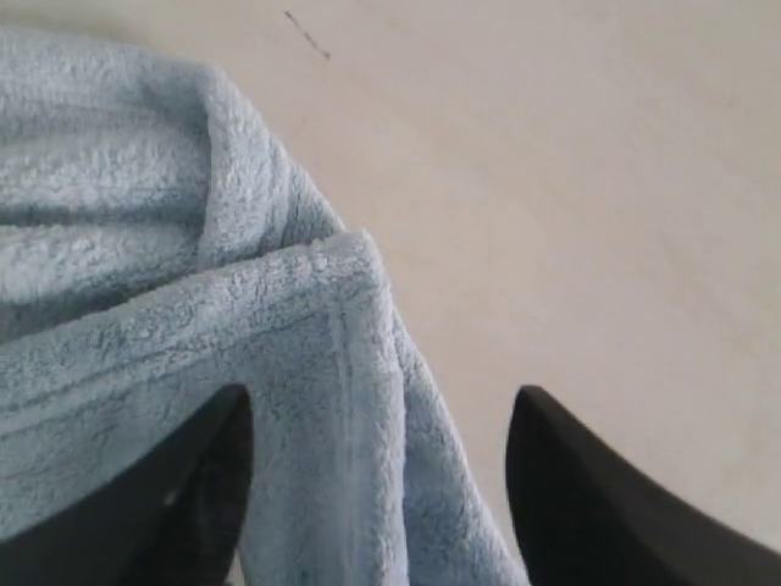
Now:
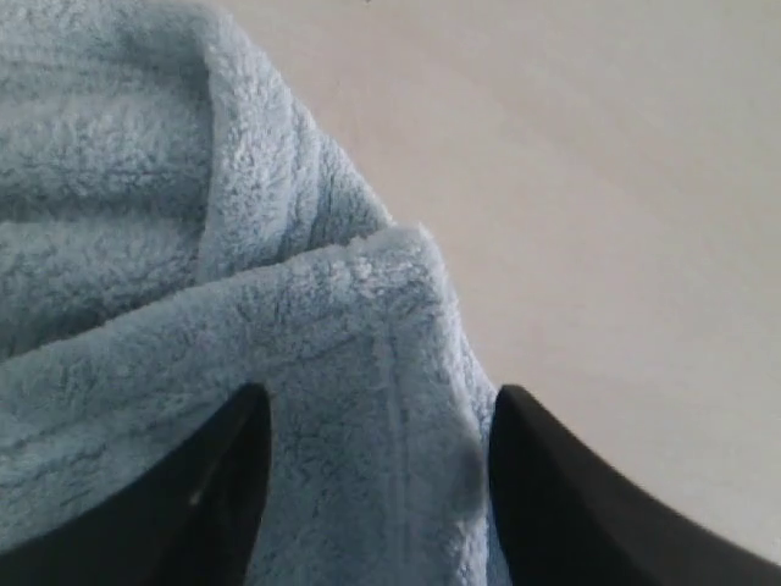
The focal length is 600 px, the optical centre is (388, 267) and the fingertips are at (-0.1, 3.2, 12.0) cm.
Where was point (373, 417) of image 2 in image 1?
[327, 374]
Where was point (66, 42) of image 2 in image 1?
[99, 90]
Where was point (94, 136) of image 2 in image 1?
[122, 161]
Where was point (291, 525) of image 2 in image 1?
[265, 453]
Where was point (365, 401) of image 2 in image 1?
[321, 361]
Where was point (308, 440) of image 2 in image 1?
[278, 389]
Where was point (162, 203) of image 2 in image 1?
[170, 212]
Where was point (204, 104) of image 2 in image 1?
[203, 137]
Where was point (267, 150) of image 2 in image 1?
[250, 173]
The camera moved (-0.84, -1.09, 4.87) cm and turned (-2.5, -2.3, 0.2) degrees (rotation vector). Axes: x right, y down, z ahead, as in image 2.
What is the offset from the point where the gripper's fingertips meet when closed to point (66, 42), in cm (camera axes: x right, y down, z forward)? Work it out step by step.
In image 1: (99, 90)
Lens distortion: small
Corrected for the turn = (99, 90) rotated by (2.5, 2.3, -0.2) degrees = (124, 66)
Shift in x = 124 - 66 = 58 px
Pixels from centre = 124 - 388 = -264 px
Depth = (focal length × move right - pixels from centre × move ahead) / shift = (600 × (-0.84) - (-264) × 4.87) / 58 = (-504 - (-1285.68)) / 58 = 781.68 / 58 = 13.5 cm
Right of the camera = (x - centre x) × depth / focal length = (66 - 388) × 13.5 / 600 = -7.2 cm
Down from the camera = (y - centre y) × depth / focal length = (42 - 267) × 13.5 / 600 = -5.1 cm
Offset = (right, down, depth) - fingertips = (-7.2, -5.1, 13.5) - (-0.1, 3.2, 12.0) = (-7.1, -8.3, 1.5) cm
Would the fingertips close on that exact spot? no
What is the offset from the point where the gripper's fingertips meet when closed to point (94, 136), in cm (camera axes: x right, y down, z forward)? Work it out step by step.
In image 1: (122, 161)
Lens distortion: small
Corrected for the turn = (122, 161) rotated by (2.5, 2.3, -0.2) degrees = (148, 137)
Shift in x = 148 - 94 = 54 px
Pixels from centre = 148 - 388 = -240 px
Depth = (focal length × move right - pixels from centre × move ahead) / shift = (600 × (-0.84) - (-240) × 4.87) / 54 = (-504 - (-1168.8)) / 54 = 664.8 / 54 = 12.3 cm
Right of the camera = (x - centre x) × depth / focal length = (94 - 388) × 12.3 / 600 = -6.0 cm
Down from the camera = (y - centre y) × depth / focal length = (136 - 267) × 12.3 / 600 = -2.7 cm
Offset = (right, down, depth) - fingertips = (-6.0, -2.7, 12.3) - (-0.1, 3.2, 12.0) = (-5.9, -5.9, 0.3) cm
Would the fingertips close on that exact spot? no
